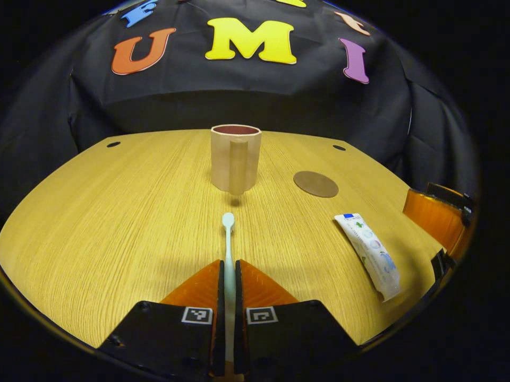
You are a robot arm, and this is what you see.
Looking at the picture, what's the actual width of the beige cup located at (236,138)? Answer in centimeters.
around 6.8 cm

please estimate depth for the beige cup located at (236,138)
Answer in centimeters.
around 20.1 cm

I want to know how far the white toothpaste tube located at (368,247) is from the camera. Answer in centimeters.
around 14.5 cm

